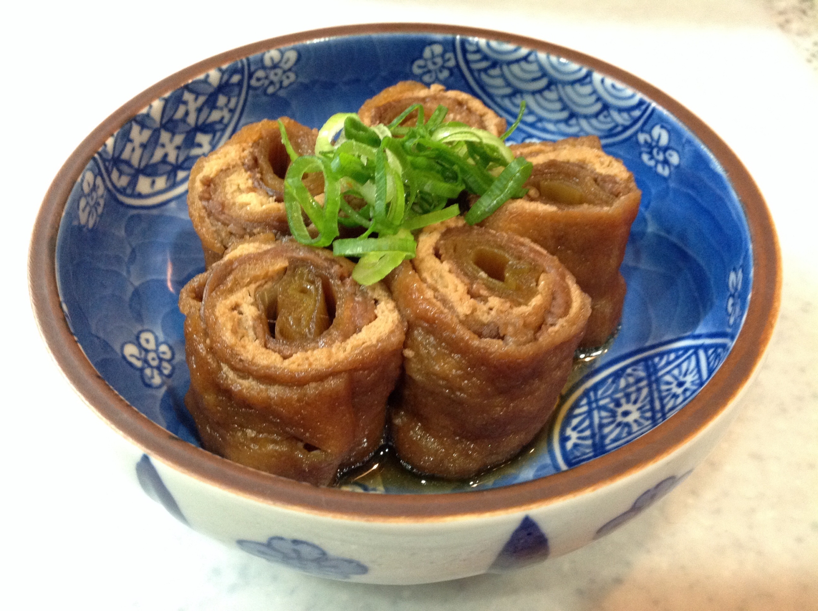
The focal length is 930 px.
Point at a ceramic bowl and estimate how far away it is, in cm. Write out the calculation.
Position in the image: (602, 408)
Endpoints: (29, 276), (768, 328)
Size in pixels = sqrt((768 - 29)^2 + (328 - 276)^2) = 741 px
Actual size: about 15.4 cm
Depth = focal length * actual size / size in pixels = 930 * 15.4 / 741 = 19.3 cm
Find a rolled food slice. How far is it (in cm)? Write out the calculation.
Position in the image: (479, 346)
Endpoints: (455, 476), (504, 235)
Size in pixels = sqrt((504 - 455)^2 + (476 - 235)^2) = 246 px
Actual size: about 4.7 cm
Depth = focal length * actual size / size in pixels = 930 * 4.7 / 246 = 17.8 cm
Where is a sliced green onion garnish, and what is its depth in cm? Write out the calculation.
Position in the image: (396, 183)
Endpoints: (286, 207), (522, 158)
Size in pixels = sqrt((522 - 286)^2 + (207 - 158)^2) = 241 px
Actual size: about 4.8 cm
Depth = focal length * actual size / size in pixels = 930 * 4.8 / 241 = 18.5 cm
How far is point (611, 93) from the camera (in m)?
0.229
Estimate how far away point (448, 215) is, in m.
0.187
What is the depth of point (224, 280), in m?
0.175
